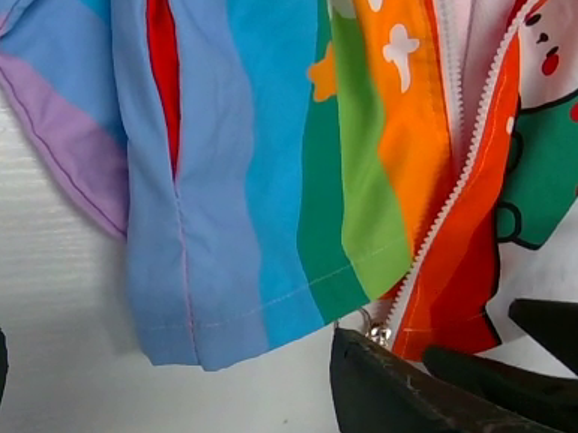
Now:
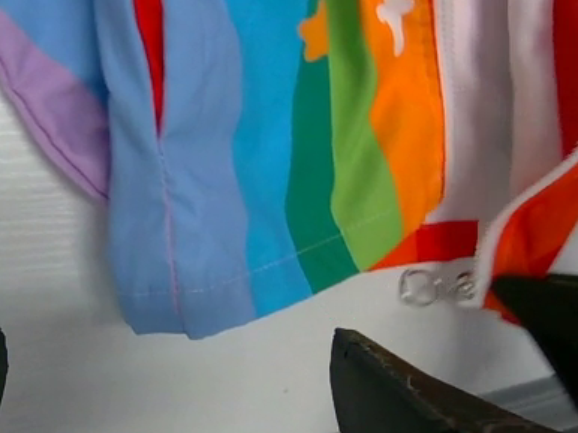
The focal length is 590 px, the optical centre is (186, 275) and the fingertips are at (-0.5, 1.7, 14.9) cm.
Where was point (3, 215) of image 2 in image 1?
[20, 249]
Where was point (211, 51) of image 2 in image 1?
[224, 98]
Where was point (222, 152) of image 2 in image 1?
[235, 191]
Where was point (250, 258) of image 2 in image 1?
[263, 291]
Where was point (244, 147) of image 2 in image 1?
[257, 186]
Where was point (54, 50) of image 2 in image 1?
[75, 96]
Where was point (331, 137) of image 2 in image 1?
[341, 172]
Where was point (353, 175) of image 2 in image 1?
[362, 208]
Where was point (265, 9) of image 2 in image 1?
[276, 55]
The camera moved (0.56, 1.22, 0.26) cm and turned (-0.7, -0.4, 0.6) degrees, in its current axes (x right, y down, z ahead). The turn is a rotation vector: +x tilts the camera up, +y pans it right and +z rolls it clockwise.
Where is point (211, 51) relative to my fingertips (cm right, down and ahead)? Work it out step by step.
In image 1: (224, 98)
Lens distortion: small
Corrected for the turn = (224, 98) rotated by (0.7, 0.4, -0.6) degrees = (226, 90)
Disparity in y = 90 - 51 = 39 px
Pixels from centre = 90 - 275 = -185 px
Depth = (focal length * move down - pixels from centre * move ahead) / disparity = (590 * 1.22 - (-185) * 0.26) / 39 = (719.8 - (-48.1)) / 39 = 767.9 / 39 = 19.7 cm
Right of the camera = (x - centre x) * depth / focal length = (211 - 186) * 19.7 / 590 = 0.8 cm
Down from the camera = (y - centre y) * depth / focal length = (51 - 275) * 19.7 / 590 = -7.5 cm
From the fingertips = (right, down, depth) - fingertips = (0.8, -7.5, 19.7) - (-0.5, 1.7, 14.9) = (1.3, -9.2, 4.8) cm
Between the fingers? no
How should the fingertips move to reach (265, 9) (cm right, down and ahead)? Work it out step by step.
In image 1: (276, 55)
Lens distortion: small
Corrected for the turn = (276, 55) rotated by (0.7, 0.4, -0.6) degrees = (278, 46)
Disparity in y = 46 - 9 = 37 px
Pixels from centre = 46 - 275 = -229 px
Depth = (focal length * move down - pixels from centre * move ahead) / disparity = (590 * 1.22 - (-229) * 0.26) / 37 = (719.8 - (-59.54)) / 37 = 779.34 / 37 = 21.1 cm
Right of the camera = (x - centre x) * depth / focal length = (265 - 186) * 21.1 / 590 = 2.8 cm
Down from the camera = (y - centre y) * depth / focal length = (9 - 275) * 21.1 / 590 = -9.5 cm
From the fingertips = (right, down, depth) - fingertips = (2.8, -9.5, 21.1) - (-0.5, 1.7, 14.9) = (3.3, -11.2, 6.2) cm
Between the fingers? no
